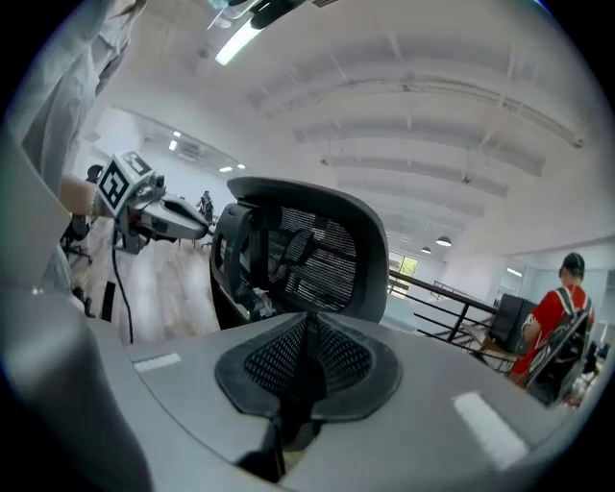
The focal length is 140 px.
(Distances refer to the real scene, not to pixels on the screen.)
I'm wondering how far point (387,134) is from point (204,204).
As the crow flies, point (204,204) to point (387,134) is 4.92 m.
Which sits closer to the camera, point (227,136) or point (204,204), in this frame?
Of point (204,204) and point (227,136), the one nearer the lens is point (227,136).
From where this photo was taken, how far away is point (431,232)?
Point (431,232) sits 4.75 m from the camera.
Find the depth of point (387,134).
In this image, the depth of point (387,134) is roughly 2.41 m.
